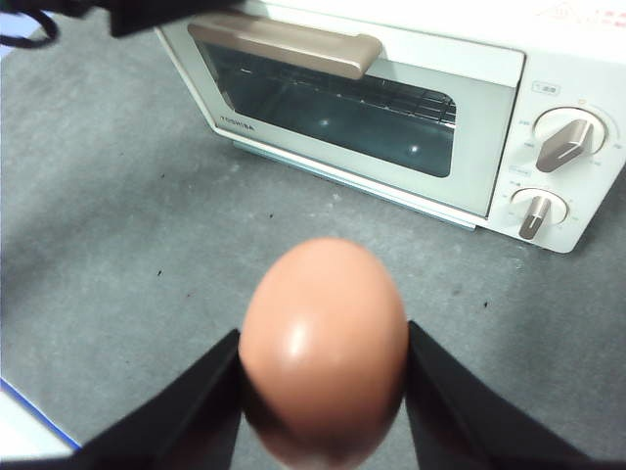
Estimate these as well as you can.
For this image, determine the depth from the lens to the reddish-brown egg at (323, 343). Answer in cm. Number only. 9.6
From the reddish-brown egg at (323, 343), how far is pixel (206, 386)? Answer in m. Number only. 0.025
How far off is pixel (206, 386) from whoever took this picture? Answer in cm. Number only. 8.8
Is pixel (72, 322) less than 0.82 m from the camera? yes
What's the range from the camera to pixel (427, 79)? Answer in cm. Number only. 27.0
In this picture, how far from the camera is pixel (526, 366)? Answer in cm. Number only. 33.2
